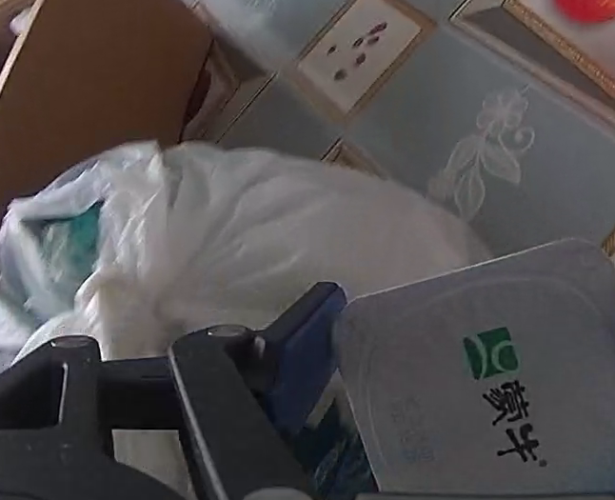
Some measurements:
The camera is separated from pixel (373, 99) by 34 cm.
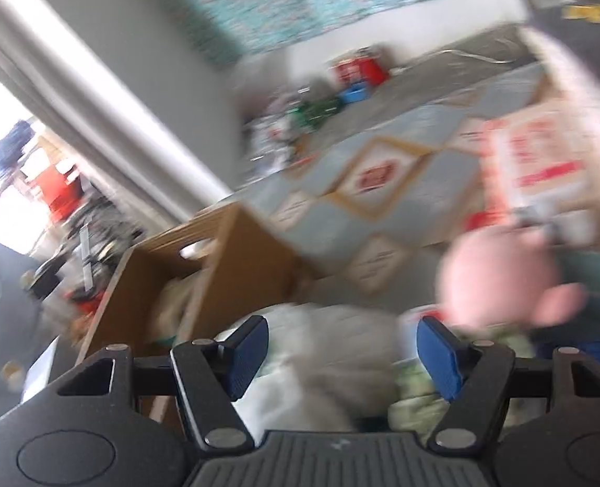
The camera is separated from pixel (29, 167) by 227 cm.
